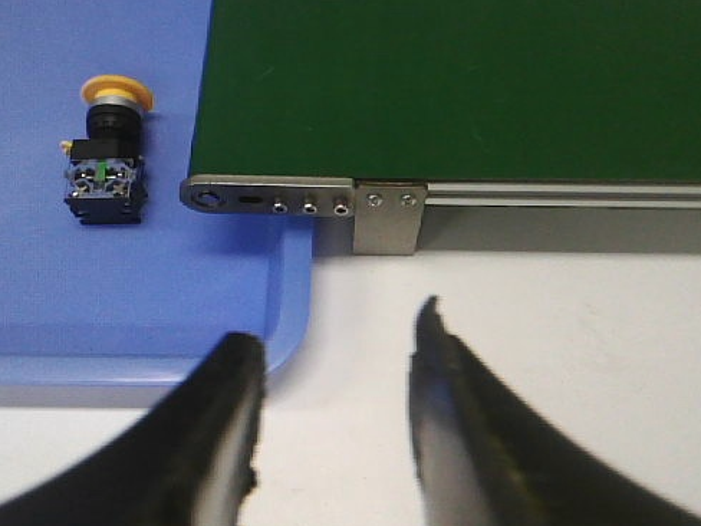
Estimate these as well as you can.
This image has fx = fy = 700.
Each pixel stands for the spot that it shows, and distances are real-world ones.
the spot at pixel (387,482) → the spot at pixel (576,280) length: 147 millimeters
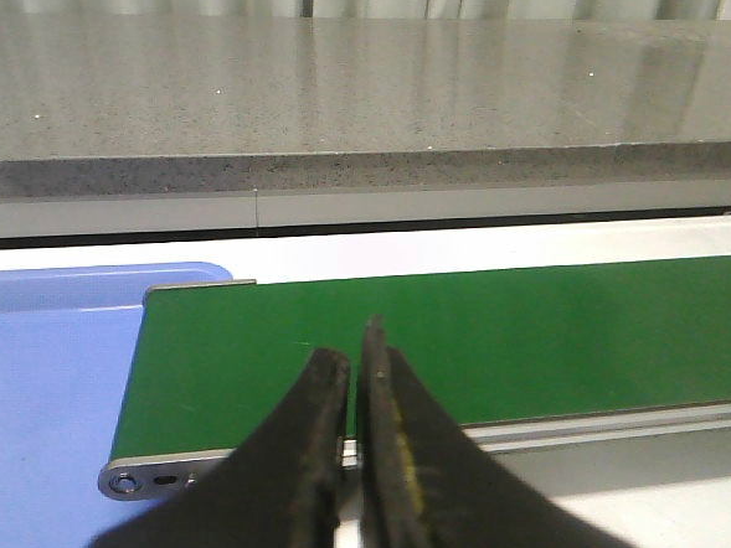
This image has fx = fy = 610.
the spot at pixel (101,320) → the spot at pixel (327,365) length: 454 millimeters
